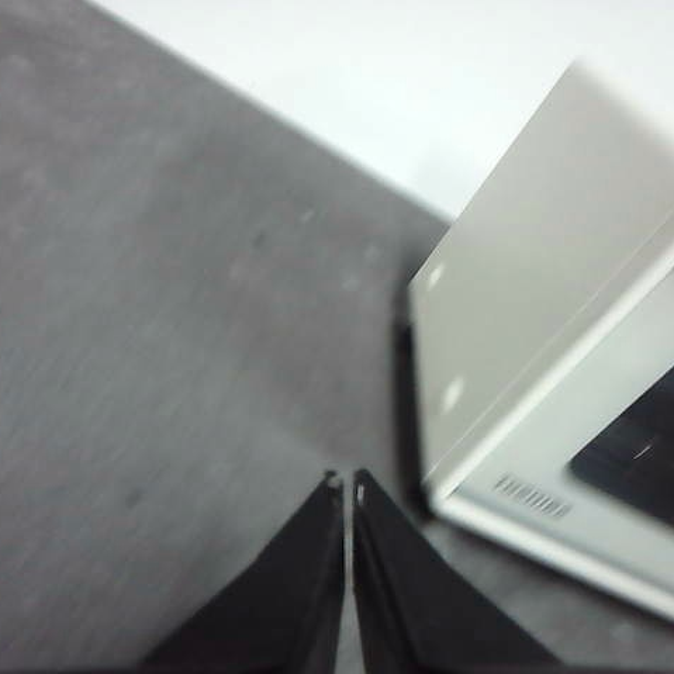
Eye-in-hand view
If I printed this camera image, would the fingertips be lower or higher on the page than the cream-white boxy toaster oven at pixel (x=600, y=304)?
Lower
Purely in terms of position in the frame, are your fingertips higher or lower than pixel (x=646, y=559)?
Higher
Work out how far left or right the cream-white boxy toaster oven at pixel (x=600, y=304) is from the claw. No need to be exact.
Right: 9 cm
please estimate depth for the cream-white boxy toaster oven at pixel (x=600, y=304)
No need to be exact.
25 cm
